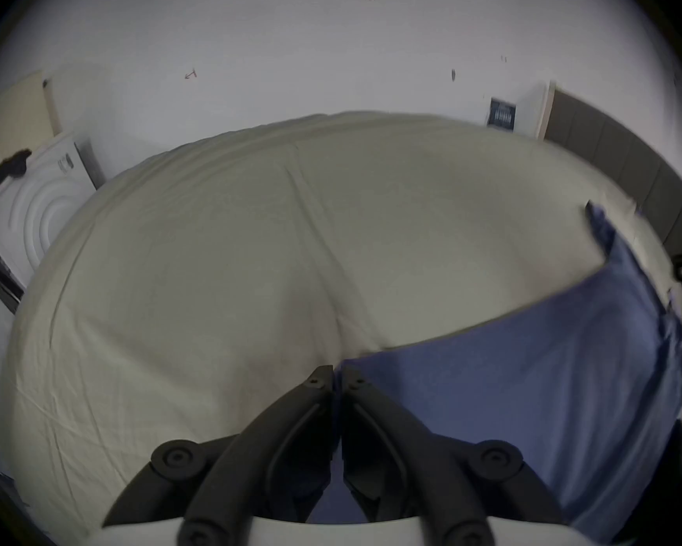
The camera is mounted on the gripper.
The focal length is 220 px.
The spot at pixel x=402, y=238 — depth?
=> About 0.227 metres.
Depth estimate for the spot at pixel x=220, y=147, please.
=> About 0.515 metres.
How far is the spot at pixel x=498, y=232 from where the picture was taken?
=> About 0.243 metres.
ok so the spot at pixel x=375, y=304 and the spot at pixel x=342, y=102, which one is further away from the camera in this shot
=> The spot at pixel x=342, y=102.
